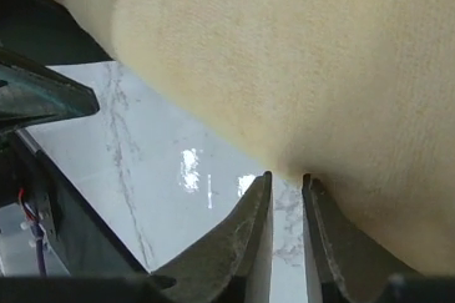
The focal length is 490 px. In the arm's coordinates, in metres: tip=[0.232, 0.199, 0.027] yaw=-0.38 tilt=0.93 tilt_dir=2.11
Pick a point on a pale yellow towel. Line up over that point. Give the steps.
Pale yellow towel: at (388, 4)
Going straight down, the gripper lands at: (307, 179)
Gap right in the picture: about 0.027 m
Gap up in the picture: about 0.057 m
Picture right, in the arm's axes = (cos(yaw), sin(yaw)) = (cos(-0.38), sin(-0.38)) = (0.929, -0.371)
Picture up, in the arm's axes = (-sin(yaw), cos(yaw)) = (0.371, 0.929)
Move = gap right * picture right + gap up * picture up = 0.027 * (0.929, -0.371) + 0.057 * (0.371, 0.929) = (0.046, 0.043) m
New position = tip + move = (0.232, 0.199) + (0.046, 0.043) = (0.278, 0.242) m
Length of the move = sqrt(0.046^2 + 0.043^2) = 0.063 m
Lined up before the move (within 0.02 m)? 0.063 >= 0.02, so no
